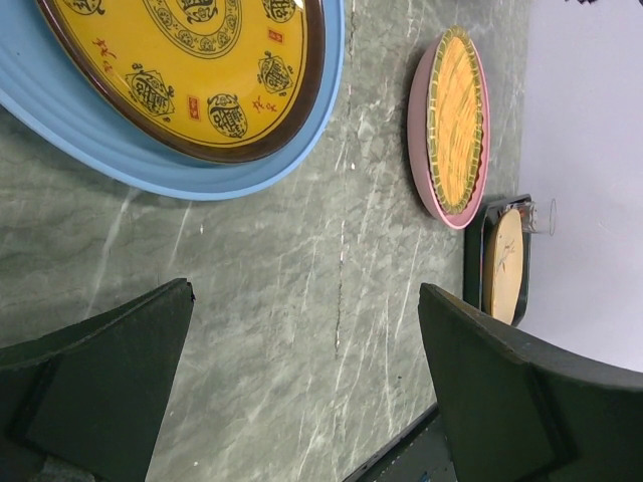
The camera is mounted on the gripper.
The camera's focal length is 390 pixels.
From the camera's viewpoint, the closer of the spot at (622, 85) and the spot at (291, 38) is the spot at (291, 38).
Between the spot at (638, 218) and the spot at (314, 457), the one more in the foreground is the spot at (314, 457).
Seen from the camera, of the spot at (38, 81) and the spot at (405, 194) the further one is the spot at (405, 194).
A string stretched from the spot at (314, 457) to the spot at (291, 38) would measure 0.281 m.
Measured from the camera, the spot at (637, 171) is 0.682 m away.
The vector from the spot at (637, 171) to the spot at (38, 81) has a length of 0.858 m.
